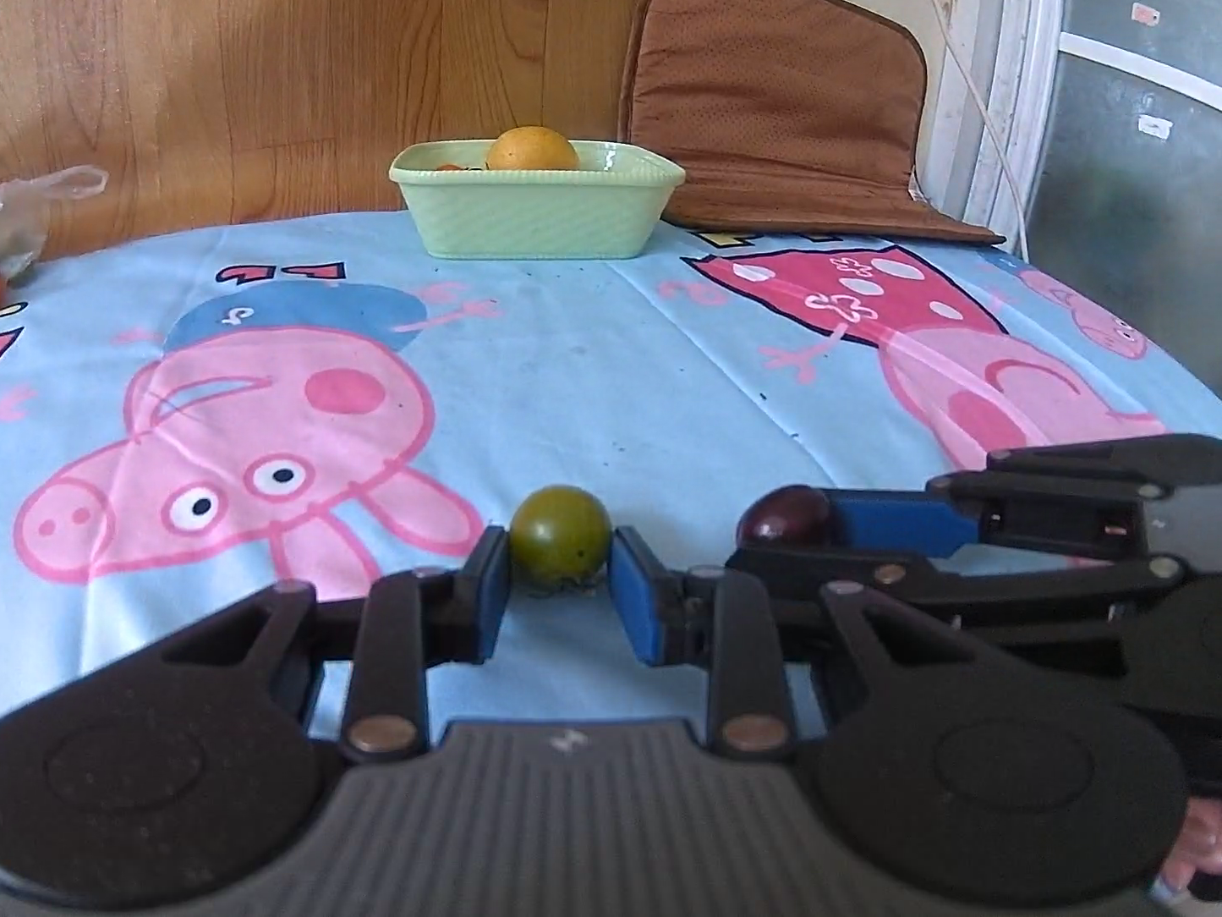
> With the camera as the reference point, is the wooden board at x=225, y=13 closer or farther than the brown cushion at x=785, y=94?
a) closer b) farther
a) closer
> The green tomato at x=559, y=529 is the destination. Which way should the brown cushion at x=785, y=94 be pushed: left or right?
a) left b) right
a) left
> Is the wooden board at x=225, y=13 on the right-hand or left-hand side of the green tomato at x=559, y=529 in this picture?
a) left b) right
a) left
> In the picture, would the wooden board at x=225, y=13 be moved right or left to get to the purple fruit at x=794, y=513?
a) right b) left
a) right
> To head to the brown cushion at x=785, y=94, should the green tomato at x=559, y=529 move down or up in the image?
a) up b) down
a) up
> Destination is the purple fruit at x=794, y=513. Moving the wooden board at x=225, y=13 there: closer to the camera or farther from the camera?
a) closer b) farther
a) closer
